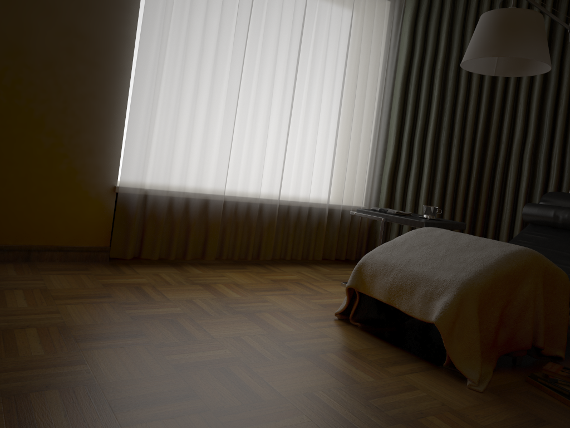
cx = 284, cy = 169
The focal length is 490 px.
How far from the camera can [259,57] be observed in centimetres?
345

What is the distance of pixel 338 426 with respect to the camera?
1.44m

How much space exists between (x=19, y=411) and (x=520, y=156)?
3815mm

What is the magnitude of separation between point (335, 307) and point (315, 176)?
4.31ft

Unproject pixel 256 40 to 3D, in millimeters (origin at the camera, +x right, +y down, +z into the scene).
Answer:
(-195, -896, 3410)

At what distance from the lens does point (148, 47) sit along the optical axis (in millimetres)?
3018

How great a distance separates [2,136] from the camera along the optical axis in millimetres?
2702

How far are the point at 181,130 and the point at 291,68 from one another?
0.95 m

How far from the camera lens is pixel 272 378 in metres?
1.71

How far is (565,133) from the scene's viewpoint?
388 cm

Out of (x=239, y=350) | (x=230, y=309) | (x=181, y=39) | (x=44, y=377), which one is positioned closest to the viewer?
(x=44, y=377)

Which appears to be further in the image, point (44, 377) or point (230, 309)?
point (230, 309)

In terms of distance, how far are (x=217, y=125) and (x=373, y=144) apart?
1.44 m

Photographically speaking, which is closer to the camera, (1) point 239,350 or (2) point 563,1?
(1) point 239,350

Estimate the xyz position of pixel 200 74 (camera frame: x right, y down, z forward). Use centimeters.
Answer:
(-55, -62, 319)

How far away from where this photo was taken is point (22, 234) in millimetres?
2794

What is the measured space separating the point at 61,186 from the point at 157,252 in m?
0.70

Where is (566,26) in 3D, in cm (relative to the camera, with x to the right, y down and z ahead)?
(176, -90, 308)

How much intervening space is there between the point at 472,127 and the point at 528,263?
2017mm

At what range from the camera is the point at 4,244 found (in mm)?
2748

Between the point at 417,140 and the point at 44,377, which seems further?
the point at 417,140

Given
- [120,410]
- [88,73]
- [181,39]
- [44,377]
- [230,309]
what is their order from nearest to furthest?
[120,410]
[44,377]
[230,309]
[88,73]
[181,39]

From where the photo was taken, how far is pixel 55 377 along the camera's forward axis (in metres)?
1.51
